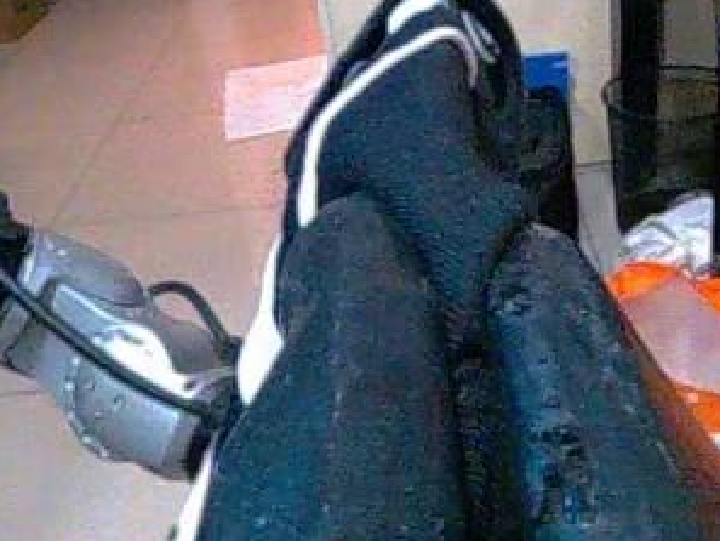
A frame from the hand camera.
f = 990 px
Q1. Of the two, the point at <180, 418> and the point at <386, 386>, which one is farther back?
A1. The point at <180, 418>.

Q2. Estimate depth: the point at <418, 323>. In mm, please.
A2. 74 mm.

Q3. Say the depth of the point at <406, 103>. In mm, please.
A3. 106 mm.

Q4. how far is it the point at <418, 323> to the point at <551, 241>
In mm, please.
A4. 16 mm.

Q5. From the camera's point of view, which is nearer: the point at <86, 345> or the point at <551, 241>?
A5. The point at <551, 241>.

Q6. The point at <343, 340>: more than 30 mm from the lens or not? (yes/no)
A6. Yes.

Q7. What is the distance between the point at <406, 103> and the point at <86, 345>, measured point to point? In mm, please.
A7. 312 mm.

